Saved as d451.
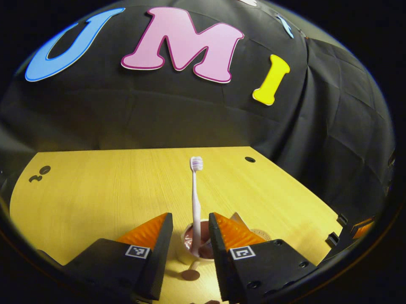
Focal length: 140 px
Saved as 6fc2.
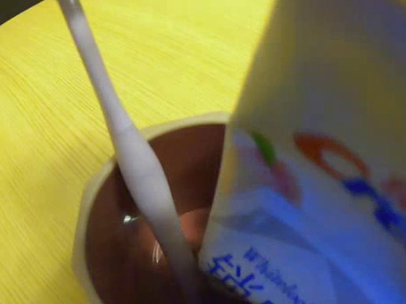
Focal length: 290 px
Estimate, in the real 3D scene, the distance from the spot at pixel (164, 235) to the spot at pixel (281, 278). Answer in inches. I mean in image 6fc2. 1.9 in
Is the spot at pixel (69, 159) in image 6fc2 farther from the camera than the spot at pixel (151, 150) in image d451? nope
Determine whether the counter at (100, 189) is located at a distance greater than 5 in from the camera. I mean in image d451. yep
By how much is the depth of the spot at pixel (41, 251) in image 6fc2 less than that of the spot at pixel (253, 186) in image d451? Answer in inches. 9.8 in
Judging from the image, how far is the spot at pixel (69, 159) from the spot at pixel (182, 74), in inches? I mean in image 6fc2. 5.1 in
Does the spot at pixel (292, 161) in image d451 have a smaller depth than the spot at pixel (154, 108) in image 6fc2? nope
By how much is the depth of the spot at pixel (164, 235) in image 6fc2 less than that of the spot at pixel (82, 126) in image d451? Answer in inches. 7.7 in
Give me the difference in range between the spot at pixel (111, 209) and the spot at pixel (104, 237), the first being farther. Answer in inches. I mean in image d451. 2.6 in
